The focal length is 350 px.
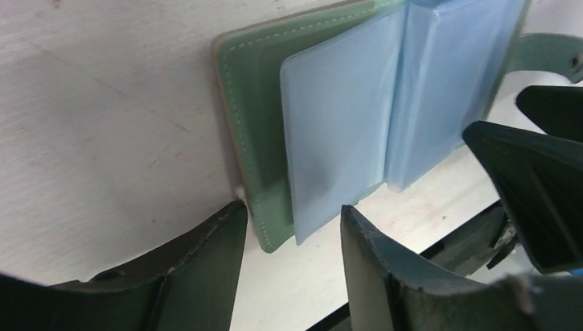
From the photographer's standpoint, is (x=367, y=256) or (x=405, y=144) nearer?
(x=367, y=256)

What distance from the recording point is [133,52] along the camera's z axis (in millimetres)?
95

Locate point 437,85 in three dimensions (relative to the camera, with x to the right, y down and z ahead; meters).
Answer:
(0.064, -0.035, 0.149)

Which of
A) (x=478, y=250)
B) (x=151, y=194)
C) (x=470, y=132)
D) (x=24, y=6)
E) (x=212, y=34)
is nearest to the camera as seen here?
(x=24, y=6)

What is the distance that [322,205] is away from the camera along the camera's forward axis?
0.16m

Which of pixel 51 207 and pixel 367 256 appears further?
pixel 51 207

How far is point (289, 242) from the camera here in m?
0.19

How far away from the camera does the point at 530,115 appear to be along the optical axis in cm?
20.2

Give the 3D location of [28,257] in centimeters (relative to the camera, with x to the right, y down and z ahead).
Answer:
(-8.5, 3.0, 11.4)

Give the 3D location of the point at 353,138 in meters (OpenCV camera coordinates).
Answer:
(0.027, -0.012, 0.149)

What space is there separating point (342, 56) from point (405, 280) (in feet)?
0.26

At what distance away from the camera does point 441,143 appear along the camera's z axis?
0.18 meters

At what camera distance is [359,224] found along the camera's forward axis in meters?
0.11

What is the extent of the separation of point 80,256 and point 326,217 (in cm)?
10.3

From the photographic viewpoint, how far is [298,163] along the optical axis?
0.13m

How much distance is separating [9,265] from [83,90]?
6.5cm

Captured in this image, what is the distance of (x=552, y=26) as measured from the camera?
0.20m

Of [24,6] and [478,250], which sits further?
[478,250]

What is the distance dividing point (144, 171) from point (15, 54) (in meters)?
0.05

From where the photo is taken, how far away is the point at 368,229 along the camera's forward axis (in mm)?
108

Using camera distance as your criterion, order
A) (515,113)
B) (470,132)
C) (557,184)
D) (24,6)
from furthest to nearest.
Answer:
(515,113) → (470,132) → (557,184) → (24,6)

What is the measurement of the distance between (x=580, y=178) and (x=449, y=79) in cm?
6.8
